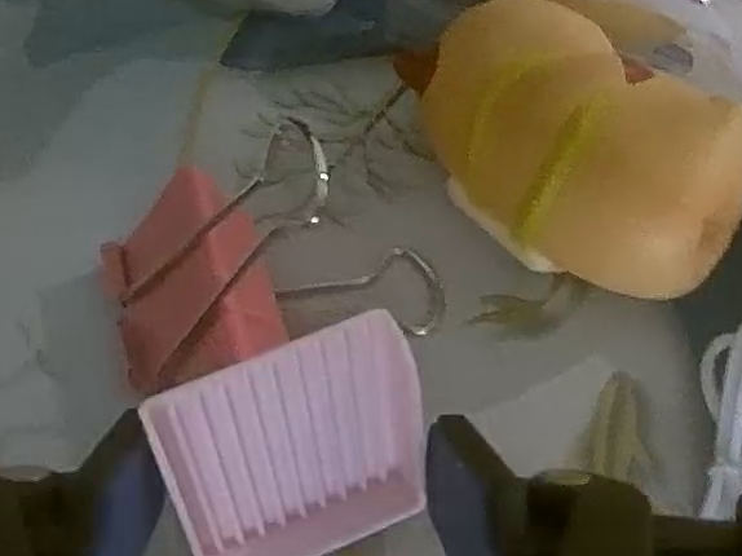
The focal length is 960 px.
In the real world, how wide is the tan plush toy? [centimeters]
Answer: Approx. 4.3 cm
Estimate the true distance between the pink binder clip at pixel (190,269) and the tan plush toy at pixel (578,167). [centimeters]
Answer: Approx. 7.5 cm
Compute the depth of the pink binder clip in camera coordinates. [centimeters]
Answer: Approx. 18.1 cm
